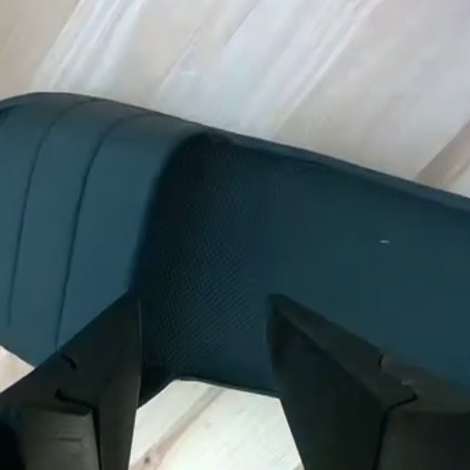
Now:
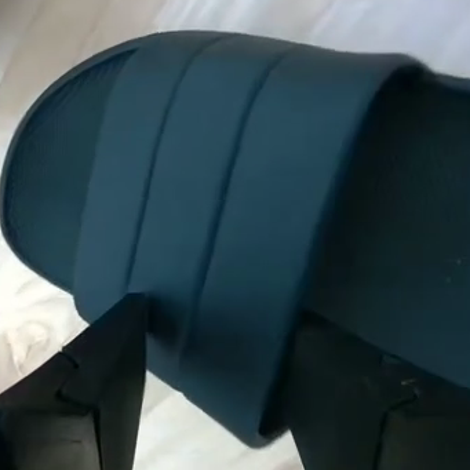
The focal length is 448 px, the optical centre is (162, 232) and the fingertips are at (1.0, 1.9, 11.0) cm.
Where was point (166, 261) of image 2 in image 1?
[36, 277]
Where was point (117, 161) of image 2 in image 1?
out of view
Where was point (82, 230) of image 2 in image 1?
out of view
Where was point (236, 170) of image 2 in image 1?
[81, 212]
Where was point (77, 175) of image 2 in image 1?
out of view
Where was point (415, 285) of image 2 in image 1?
[235, 281]
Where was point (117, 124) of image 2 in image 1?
out of view
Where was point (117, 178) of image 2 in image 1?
out of view
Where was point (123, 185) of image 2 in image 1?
[1, 219]
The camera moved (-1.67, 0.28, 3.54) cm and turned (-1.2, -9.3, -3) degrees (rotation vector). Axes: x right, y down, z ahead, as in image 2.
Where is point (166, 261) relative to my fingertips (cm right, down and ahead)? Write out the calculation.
In image 1: (36, 277)
Lens distortion: small
With the camera's turn undone = (36, 277) rotated by (1.2, 9.3, 3) degrees = (110, 262)
Disparity in x = 110 − 166 = -56 px
Pixels from centre = 110 − 162 = -52 px
Depth = (focal length × move right − pixels from centre × move ahead) ÷ disparity = (448 × (-1.67) − (-52) × 3.54) ÷ (-56) = (-748.16 − (-184.08)) ÷ (-56) = -564.08 ÷ (-56) = 10.1 cm
Right of the camera = (x − centre x) × depth ÷ focal length = (166 − 162) × 10.1 ÷ 448 = 0.1 cm
Down from the camera = (y − centre y) × depth ÷ focal length = (261 − 232) × 10.1 ÷ 448 = 0.7 cm
Offset = (right, down, depth) − fingertips = (0.1, 0.7, 10.1) − (1.0, 1.9, 11.0) = (-0.9, -1.2, -0.9) cm
Would the fingertips close on that exact spot? maybe
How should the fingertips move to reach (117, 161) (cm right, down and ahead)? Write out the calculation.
In image 1: out of view, so can't triangulate
Depth by eye ≈ 11.1 cm
Right of the camera = (x − centre x) × depth ÷ focal length = (117 − 162) × 11.1 ÷ 448 = -1.1 cm
Down from the camera = (y − centre y) × depth ÷ focal length = (161 − 232) × 11.1 ÷ 448 = -1.8 cm
Offset = (right, down, depth) − fingertips = (-1.1, -1.8, 11.1) − (1.0, 1.9, 11.0) = (-2.1, -3.7, 0.1) cm
Would the fingertips close on that exact spot? no
